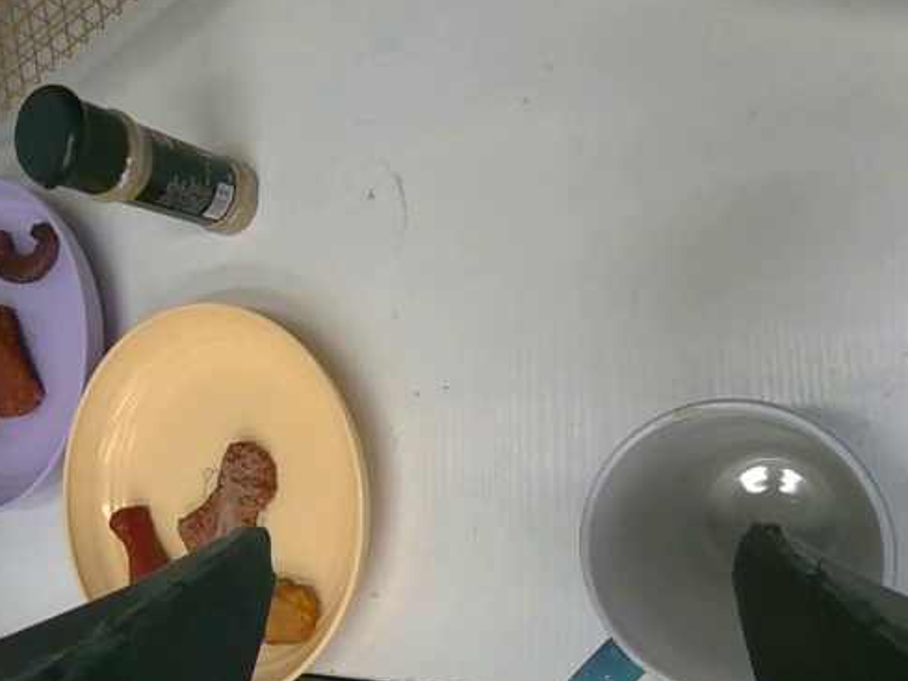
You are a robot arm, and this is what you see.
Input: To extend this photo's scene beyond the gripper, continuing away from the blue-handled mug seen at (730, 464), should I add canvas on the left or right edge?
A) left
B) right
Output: A
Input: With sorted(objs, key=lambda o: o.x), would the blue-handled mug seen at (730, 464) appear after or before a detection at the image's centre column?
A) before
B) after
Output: B
